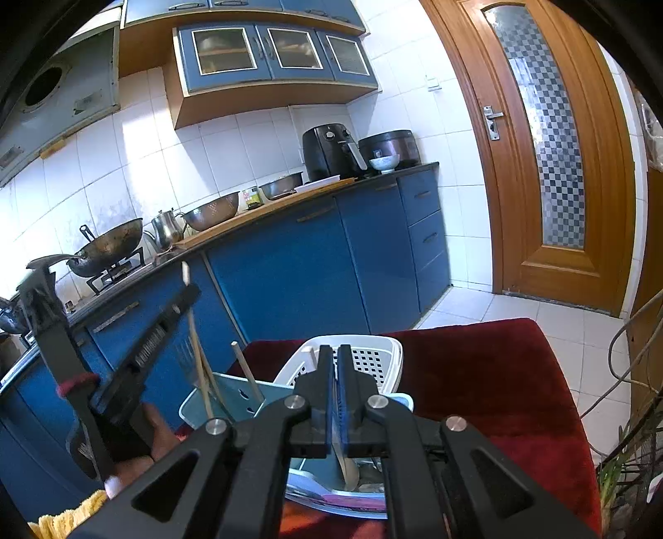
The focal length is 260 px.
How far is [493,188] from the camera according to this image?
1.049 m

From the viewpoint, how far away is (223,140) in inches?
38.92

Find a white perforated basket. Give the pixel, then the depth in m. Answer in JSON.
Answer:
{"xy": [373, 357], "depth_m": 0.308}

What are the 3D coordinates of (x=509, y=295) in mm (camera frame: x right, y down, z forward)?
(1050, 42, 1245)

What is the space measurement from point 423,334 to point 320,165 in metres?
0.937

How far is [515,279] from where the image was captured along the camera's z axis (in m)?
1.182

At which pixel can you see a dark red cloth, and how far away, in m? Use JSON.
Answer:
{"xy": [497, 394], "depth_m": 0.248}

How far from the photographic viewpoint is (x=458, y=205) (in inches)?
49.81

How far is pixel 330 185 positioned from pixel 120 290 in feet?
2.288

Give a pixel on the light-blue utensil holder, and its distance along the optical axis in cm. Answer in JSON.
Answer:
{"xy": [232, 398], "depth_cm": 23.0}

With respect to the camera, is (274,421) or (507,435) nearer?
(274,421)

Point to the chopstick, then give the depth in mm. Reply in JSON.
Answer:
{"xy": [199, 365], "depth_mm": 206}

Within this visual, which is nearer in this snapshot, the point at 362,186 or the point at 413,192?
the point at 362,186

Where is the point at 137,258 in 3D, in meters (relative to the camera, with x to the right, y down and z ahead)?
(-0.672, -0.103, 0.687)

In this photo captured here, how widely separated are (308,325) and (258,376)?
0.426 meters

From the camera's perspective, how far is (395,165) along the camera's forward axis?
3.454ft

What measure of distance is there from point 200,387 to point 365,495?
0.565 ft

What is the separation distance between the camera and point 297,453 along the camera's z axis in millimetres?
65

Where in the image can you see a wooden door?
(547, 145)

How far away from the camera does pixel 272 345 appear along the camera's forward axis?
0.514 m

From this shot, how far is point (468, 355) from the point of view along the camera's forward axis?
0.325 meters
